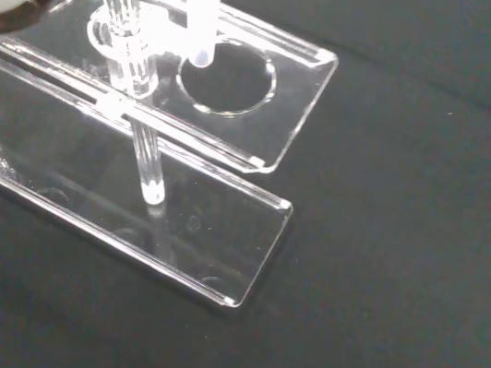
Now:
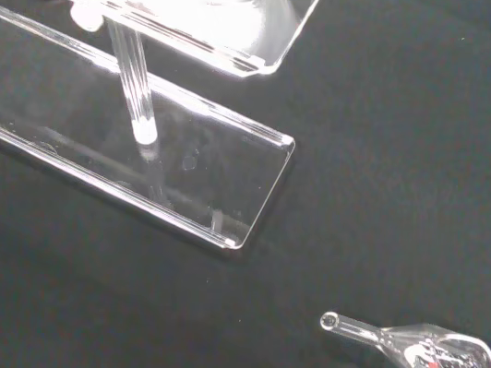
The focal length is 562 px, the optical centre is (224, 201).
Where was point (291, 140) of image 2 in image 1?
[288, 205]
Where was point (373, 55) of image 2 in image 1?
[368, 127]
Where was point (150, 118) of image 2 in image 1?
[159, 182]
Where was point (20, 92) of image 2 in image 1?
[39, 150]
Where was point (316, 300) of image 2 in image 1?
[308, 361]
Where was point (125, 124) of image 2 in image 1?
[135, 184]
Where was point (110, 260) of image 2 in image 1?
[115, 314]
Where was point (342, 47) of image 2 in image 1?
[340, 118]
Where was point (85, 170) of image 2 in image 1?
[96, 226]
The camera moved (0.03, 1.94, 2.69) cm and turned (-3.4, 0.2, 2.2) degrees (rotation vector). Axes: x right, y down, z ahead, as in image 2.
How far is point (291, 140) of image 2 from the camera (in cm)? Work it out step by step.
In image 1: (288, 205)
Lens distortion: small
Without the rotation = (288, 205) rotated by (3.4, -0.2, -2.2) degrees = (286, 169)
Disparity in y = 169 - 140 = 29 px
Pixels from centre = 169 - 201 = -32 px
Depth = (focal length * move down - pixels from centre * move ahead) / disparity = (562 * 1.94 - (-32) * 2.69) / 29 = (1090.28 - (-86.08)) / 29 = 1176.36 / 29 = 40.6 cm
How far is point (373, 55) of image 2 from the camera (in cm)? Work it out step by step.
In image 1: (368, 127)
Lens distortion: small
Without the rotation = (368, 127) rotated by (3.4, -0.2, -2.2) degrees = (364, 87)
Disparity in y = 87 - 55 = 32 px
Pixels from centre = 87 - 201 = -114 px
Depth = (focal length * move down - pixels from centre * move ahead) / disparity = (562 * 1.94 - (-114) * 2.69) / 32 = (1090.28 - (-306.66)) / 32 = 1396.94 / 32 = 43.7 cm
